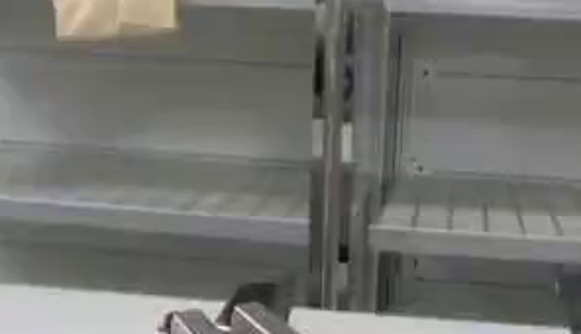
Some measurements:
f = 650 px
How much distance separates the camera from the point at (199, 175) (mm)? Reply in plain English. The camera is separated from the point at (199, 175) by 1318 millimetres.
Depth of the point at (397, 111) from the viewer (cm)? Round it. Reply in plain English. Along the camera's viewing axis, the point at (397, 111) is 131 centimetres out.
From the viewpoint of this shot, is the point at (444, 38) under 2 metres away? Yes
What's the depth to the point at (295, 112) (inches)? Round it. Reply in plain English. The distance between the lens and the point at (295, 112) is 55 inches.
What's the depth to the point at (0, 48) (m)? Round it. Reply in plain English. The point at (0, 48) appears at a camera distance of 1.54 metres.
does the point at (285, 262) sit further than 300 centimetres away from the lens No
